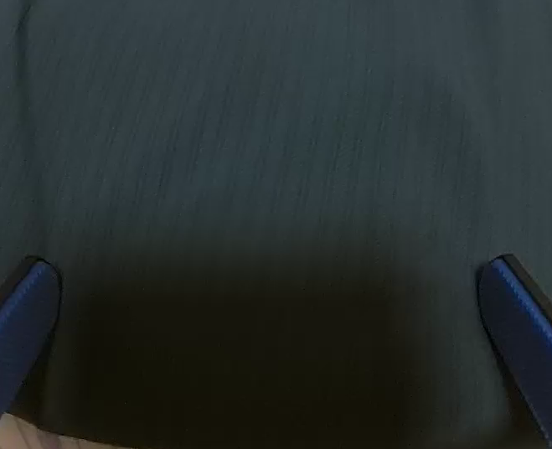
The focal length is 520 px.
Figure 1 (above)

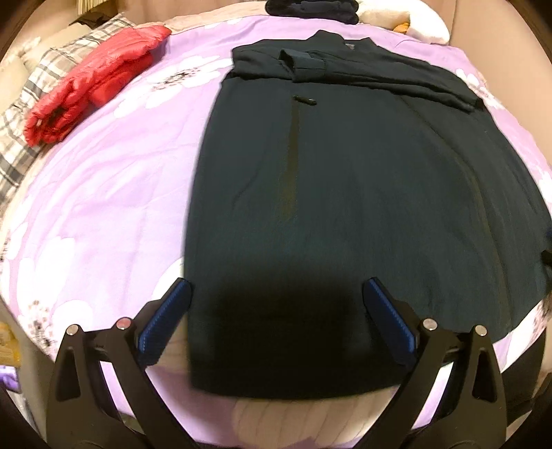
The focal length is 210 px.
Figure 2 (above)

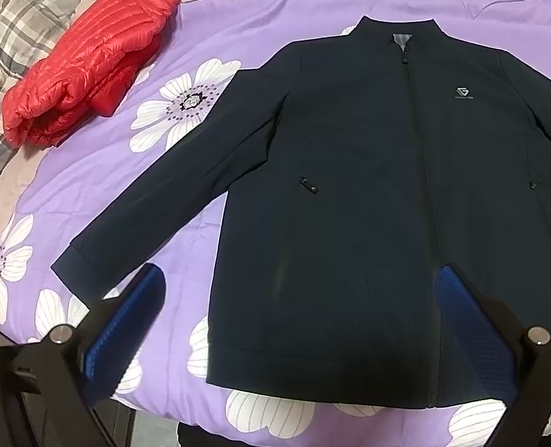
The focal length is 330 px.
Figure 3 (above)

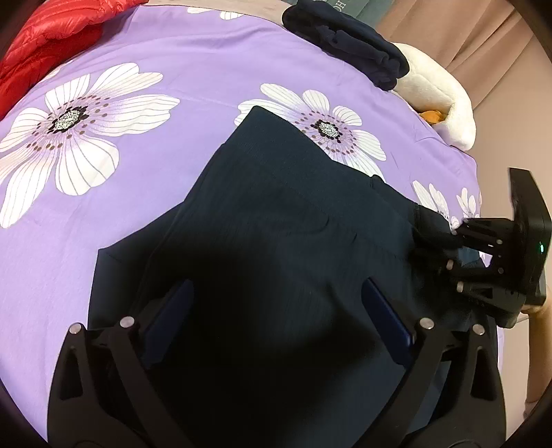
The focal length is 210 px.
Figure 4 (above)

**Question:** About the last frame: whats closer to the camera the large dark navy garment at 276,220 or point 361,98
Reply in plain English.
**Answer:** The large dark navy garment at 276,220 is closest.

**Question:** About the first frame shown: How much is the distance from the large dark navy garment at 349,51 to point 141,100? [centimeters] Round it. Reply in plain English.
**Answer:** They're about 6cm apart.

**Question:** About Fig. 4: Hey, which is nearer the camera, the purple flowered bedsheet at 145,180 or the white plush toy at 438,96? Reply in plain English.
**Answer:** The closer one is the purple flowered bedsheet.

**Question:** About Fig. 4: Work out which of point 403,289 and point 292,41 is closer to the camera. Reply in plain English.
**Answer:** Point 403,289 sits closer.

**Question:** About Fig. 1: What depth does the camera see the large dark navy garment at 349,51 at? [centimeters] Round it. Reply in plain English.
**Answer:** The large dark navy garment at 349,51 sits about 14cm away.

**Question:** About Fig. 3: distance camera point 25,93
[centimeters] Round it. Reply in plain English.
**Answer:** 52cm, roughly.

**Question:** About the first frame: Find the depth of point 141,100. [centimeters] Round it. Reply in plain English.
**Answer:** Around 12cm.

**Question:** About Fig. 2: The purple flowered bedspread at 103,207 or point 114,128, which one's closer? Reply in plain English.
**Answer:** I'd say the purple flowered bedspread at 103,207.

